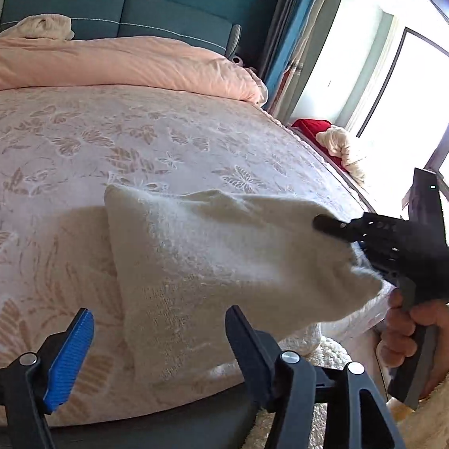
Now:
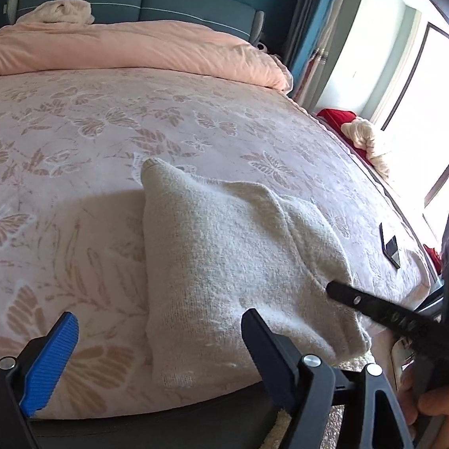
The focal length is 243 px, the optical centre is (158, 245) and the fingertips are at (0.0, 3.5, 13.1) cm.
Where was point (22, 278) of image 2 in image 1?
[6, 292]
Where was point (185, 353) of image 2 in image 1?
[165, 356]
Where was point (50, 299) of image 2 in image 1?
[33, 312]
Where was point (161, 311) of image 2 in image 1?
[134, 320]
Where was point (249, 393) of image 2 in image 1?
[226, 397]
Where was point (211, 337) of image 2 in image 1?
[186, 341]
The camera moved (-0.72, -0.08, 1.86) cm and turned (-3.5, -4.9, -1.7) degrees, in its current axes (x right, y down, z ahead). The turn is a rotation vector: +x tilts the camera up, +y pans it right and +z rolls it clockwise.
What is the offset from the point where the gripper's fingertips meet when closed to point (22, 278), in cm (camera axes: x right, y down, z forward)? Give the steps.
Match in image 1: (6, 292)
Lens distortion: too large to triangulate
Depth by eye ≈ 22.9 cm
Right of the camera ≈ -14.5 cm
Down from the camera ≈ 3.5 cm
From the fingertips = (right, down, depth) − fingertips = (-14.5, 3.5, 22.9) − (0.0, 3.5, 13.1) = (-14.5, 0.0, 9.8) cm
If I closed now, would that point be between the fingertips? no
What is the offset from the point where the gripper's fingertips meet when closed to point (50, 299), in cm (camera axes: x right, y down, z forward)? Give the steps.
Match in image 1: (33, 312)
Lens distortion: too large to triangulate
Depth by eye ≈ 22.4 cm
Right of the camera ≈ -10.8 cm
Down from the camera ≈ 5.5 cm
From the fingertips = (right, down, depth) − fingertips = (-10.8, 5.5, 22.4) − (0.0, 3.5, 13.1) = (-10.8, 2.0, 9.3) cm
If I closed now, would that point be between the fingertips? no
